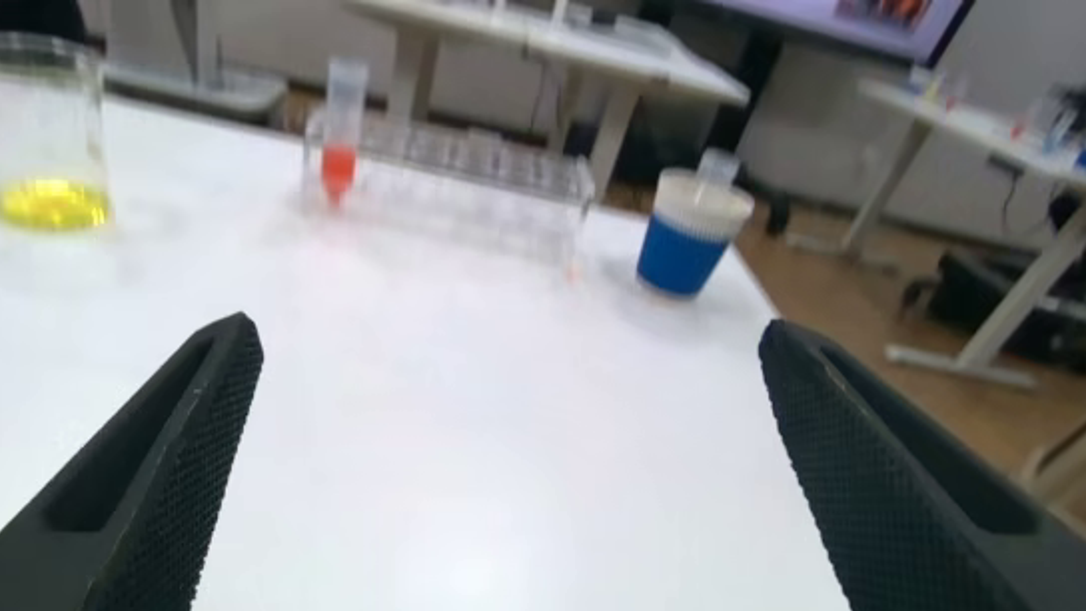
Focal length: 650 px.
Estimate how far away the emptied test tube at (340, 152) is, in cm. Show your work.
Real span ≈ 11.4 cm
Edge pixels: (336, 204), (349, 61)
Span in the image = √((349 − 336)² + (204 − 61)²) = 144 px
Distance = focal length × real span ÷ span in the image = 650 × 11.4 ÷ 144 = 51.5 cm
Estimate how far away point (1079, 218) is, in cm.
185.1
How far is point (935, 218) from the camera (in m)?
3.55
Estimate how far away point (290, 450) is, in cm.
33.2
